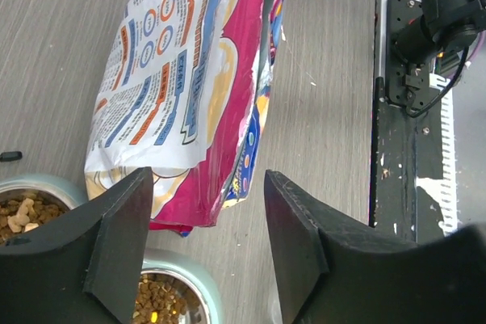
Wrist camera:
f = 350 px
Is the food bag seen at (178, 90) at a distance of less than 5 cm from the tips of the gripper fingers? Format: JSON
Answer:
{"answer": false}
